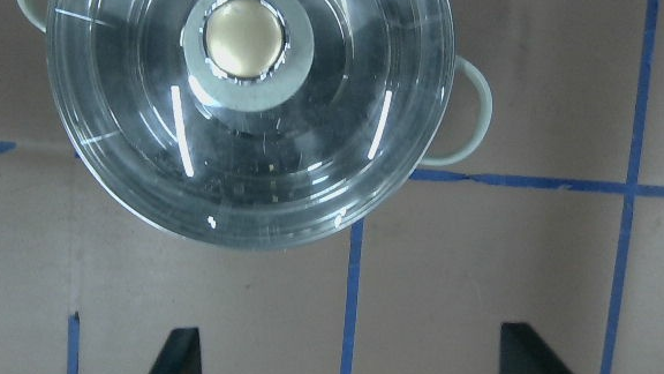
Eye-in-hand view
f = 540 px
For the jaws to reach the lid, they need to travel 4 cm to the left, 10 cm up and 11 cm forward.
